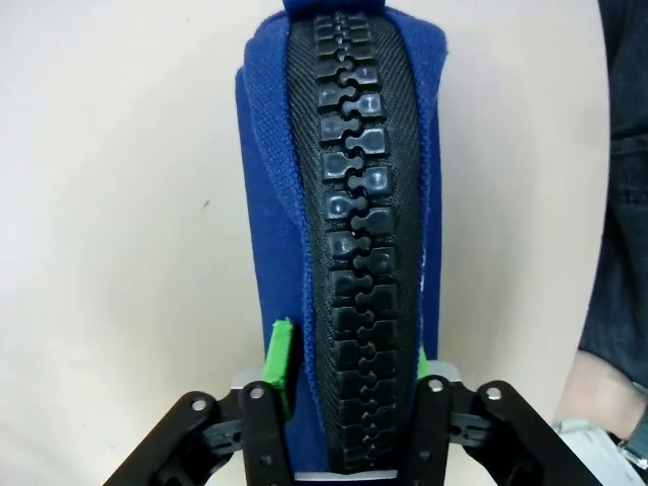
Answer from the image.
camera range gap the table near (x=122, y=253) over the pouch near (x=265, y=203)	3.4cm
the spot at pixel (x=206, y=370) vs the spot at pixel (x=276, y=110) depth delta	10.8cm
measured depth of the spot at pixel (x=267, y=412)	9.3cm
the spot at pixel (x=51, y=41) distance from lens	13.9cm
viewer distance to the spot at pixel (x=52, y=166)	15.8cm
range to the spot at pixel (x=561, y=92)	14.5cm
